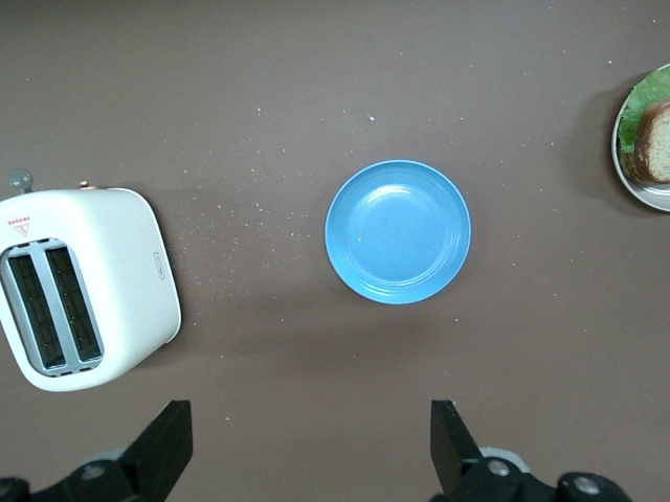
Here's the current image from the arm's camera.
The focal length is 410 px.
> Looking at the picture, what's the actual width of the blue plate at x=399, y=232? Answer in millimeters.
~196 mm
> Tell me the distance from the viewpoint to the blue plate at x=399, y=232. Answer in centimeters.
~56.7 cm
